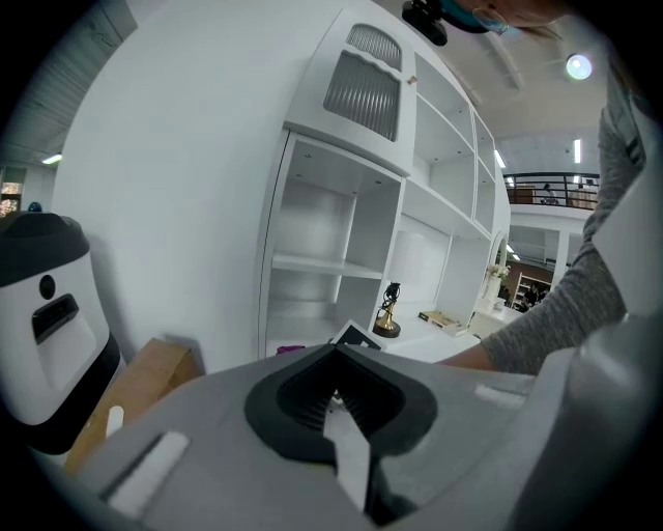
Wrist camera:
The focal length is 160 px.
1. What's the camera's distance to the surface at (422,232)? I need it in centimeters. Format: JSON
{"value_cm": 72.4}
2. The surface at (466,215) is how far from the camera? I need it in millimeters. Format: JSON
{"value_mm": 501}
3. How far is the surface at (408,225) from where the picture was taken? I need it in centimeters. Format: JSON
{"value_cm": 68.1}
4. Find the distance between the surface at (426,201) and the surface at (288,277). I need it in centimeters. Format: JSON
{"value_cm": 52.8}
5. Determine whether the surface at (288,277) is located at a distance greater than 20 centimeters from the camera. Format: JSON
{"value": true}
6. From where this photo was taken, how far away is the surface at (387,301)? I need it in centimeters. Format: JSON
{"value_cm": 57.3}
